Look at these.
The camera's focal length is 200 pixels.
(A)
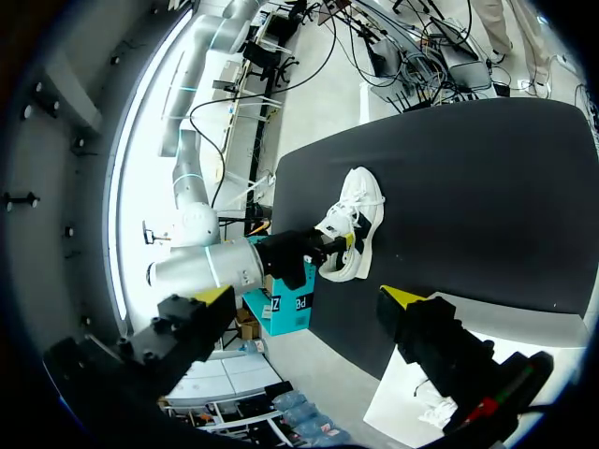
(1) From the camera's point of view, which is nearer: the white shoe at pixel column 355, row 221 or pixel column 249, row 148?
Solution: white shoe at pixel column 355, row 221
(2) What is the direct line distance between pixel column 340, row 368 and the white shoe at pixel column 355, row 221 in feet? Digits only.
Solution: 5.8
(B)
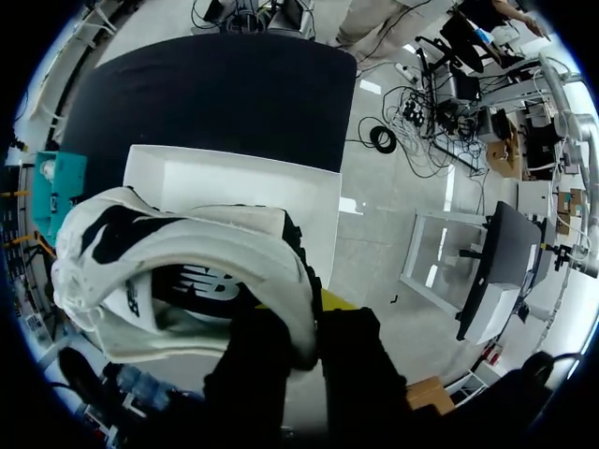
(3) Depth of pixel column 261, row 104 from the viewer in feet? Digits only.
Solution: 1.3
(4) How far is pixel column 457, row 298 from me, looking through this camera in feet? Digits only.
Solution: 4.4
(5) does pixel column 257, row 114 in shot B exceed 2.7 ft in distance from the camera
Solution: No.
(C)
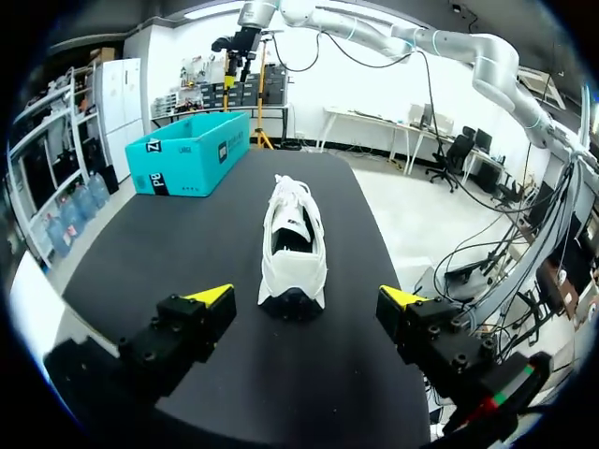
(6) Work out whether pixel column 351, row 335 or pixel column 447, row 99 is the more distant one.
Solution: pixel column 447, row 99
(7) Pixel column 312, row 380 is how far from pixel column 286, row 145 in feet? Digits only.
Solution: 8.3
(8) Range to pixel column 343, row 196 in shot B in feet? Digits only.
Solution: 4.0
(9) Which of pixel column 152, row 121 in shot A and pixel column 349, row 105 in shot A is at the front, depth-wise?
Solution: pixel column 349, row 105 in shot A
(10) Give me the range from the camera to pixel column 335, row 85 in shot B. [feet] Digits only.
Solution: 1.3
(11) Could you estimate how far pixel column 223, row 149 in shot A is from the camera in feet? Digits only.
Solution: 8.6
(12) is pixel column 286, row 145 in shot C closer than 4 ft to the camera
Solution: No.
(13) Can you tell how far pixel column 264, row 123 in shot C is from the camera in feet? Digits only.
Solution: 9.6
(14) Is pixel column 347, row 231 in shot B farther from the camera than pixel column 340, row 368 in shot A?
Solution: No.
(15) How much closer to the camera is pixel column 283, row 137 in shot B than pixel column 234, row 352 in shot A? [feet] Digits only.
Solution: 7.5
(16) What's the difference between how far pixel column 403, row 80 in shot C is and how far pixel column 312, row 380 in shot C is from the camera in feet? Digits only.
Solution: 7.1
